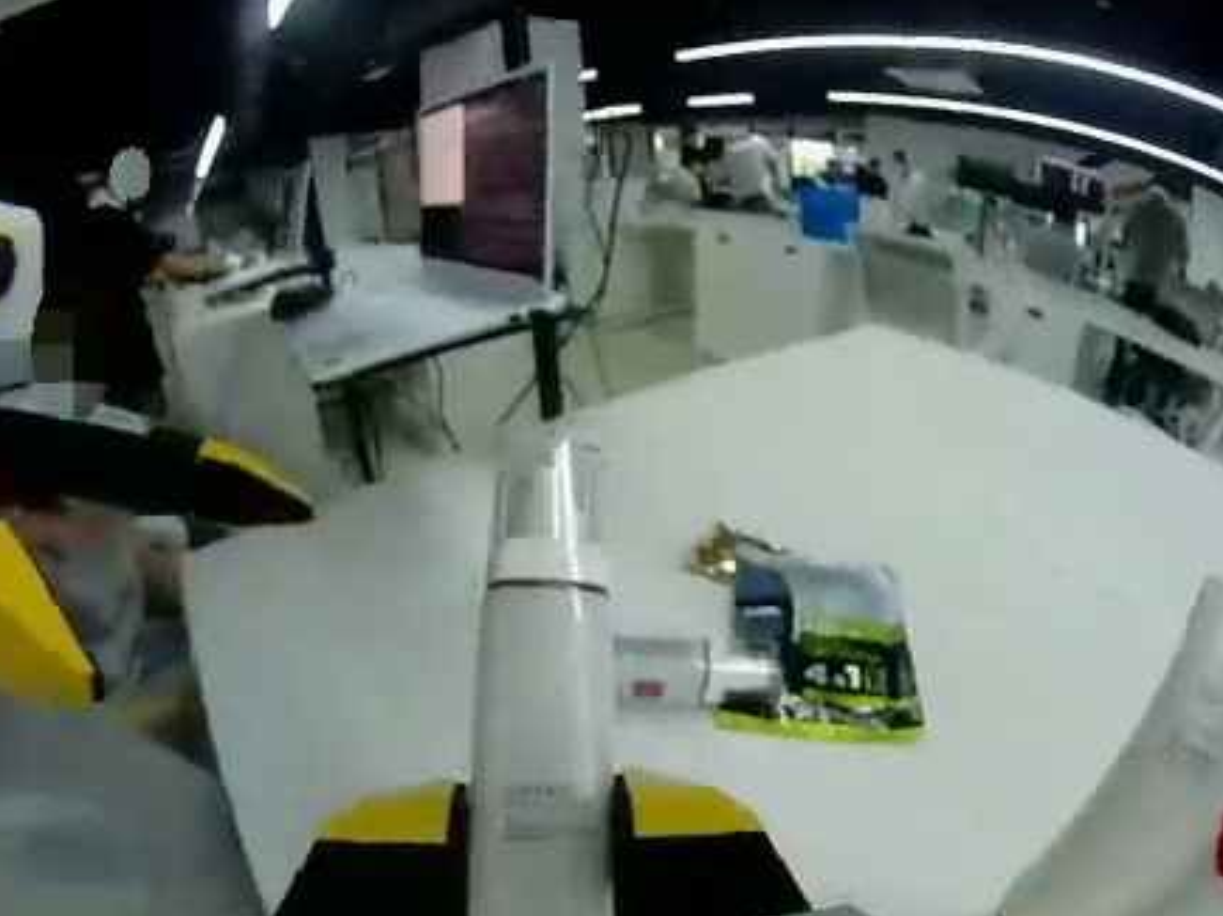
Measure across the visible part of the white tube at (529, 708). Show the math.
Real size ≈ 2.7 cm
Edge pixels: (478, 707), (613, 710)
Apparent size = √((613 − 478)² + (710 − 707)²) = 135 px
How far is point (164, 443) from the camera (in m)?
0.183
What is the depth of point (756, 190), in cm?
385.3
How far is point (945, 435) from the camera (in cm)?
57.1
